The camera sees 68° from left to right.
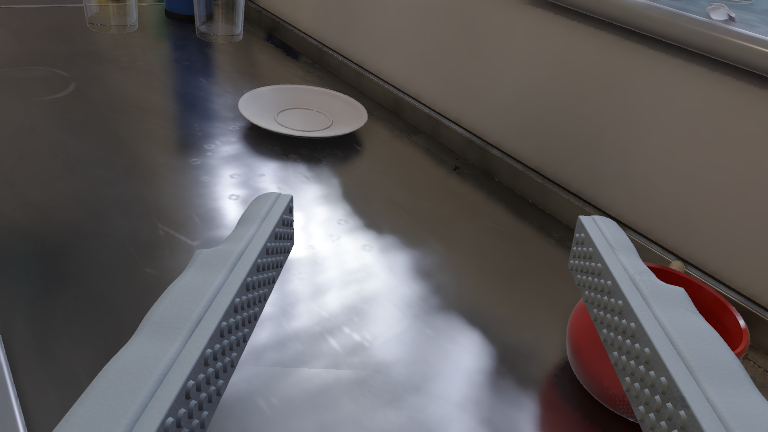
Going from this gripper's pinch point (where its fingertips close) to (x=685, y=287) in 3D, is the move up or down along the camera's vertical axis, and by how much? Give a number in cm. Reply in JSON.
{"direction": "down", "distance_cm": 4.5}

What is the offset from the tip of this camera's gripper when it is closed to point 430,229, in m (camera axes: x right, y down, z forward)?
(0.029, 0.008, 0.360)

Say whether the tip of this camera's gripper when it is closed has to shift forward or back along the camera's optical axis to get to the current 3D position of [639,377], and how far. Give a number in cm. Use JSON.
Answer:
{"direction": "back", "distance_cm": 5.7}

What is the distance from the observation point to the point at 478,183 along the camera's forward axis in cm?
61.8

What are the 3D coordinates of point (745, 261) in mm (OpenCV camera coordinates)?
(286, 36, 454)

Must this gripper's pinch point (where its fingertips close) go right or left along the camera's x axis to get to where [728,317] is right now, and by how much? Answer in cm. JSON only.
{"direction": "right", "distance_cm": 20.8}

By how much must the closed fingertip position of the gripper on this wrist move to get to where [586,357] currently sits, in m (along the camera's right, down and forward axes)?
(0.113, 0.085, 0.192)

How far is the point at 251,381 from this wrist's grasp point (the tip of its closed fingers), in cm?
23.2

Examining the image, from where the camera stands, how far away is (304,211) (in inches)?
20.59

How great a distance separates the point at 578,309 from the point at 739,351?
0.09 m

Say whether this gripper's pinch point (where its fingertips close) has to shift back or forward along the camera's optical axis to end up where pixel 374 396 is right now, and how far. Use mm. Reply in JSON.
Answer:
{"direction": "forward", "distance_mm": 191}

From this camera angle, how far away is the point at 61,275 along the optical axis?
1.340ft

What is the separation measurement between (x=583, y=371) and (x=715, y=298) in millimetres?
103

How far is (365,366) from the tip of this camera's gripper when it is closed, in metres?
0.23

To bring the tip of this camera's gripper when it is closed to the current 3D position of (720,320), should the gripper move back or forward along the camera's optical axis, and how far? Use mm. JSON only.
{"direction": "forward", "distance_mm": 209}

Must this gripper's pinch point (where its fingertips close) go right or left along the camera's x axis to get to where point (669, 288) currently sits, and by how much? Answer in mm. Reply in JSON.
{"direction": "right", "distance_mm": 48}

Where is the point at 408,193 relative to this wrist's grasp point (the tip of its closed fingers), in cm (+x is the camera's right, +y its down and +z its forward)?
(1.1, -2.7, 41.0)

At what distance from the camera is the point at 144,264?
43.1 cm

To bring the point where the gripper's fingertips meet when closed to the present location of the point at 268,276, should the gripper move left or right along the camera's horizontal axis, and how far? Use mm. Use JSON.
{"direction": "left", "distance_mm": 43}
